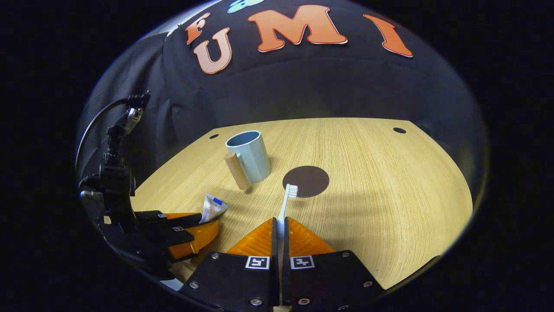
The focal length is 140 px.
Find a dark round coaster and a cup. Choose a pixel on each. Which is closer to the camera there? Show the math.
Dark round coaster: at (308, 177), depth ≈ 26.6 cm
Cup: at (245, 144), depth ≈ 23.8 cm
Depths: 23.8 < 26.6
Answer: cup
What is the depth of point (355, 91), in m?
0.399
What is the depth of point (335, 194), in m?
0.214
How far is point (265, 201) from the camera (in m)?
0.235
